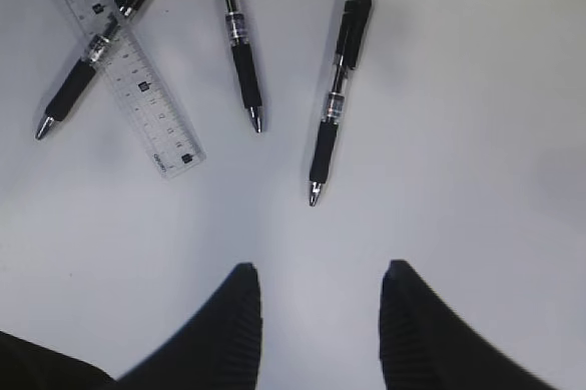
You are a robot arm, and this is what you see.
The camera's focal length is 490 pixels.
Input: How much does the wrist need to advance for the fingertips to be even with the black pen near (357, 11)?
1. 8 inches
2. 26 inches
3. 15 inches
Output: 1
Input: Quick one: lateral offset from the jaws to the black pen near (357, 11)?
1. right: 1 inch
2. left: 1 inch
Output: 1
